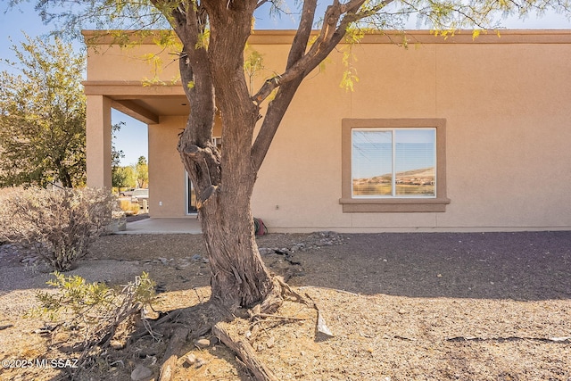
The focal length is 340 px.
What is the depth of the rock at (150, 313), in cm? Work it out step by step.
Endpoints: (140, 312), (159, 314)
Real size: about 20.9 cm
Size in pixels = sqrt((159 - 140)^2 + (314 - 312)^2) = 19 px
Distance = focal length * real size / size in pixels = 340 * 20.9 / 19 = 374.0 cm
